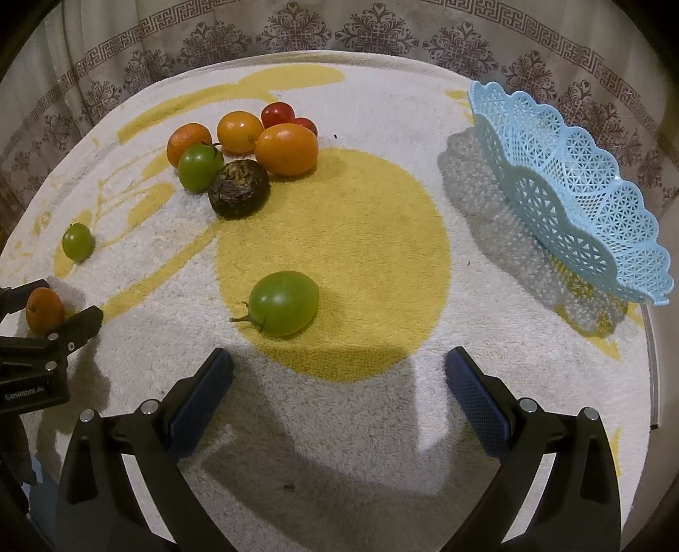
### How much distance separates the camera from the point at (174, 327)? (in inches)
4.5

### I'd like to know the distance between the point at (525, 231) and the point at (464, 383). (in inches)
4.4

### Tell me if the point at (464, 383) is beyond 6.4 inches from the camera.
No

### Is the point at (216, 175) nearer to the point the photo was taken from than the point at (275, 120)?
Yes

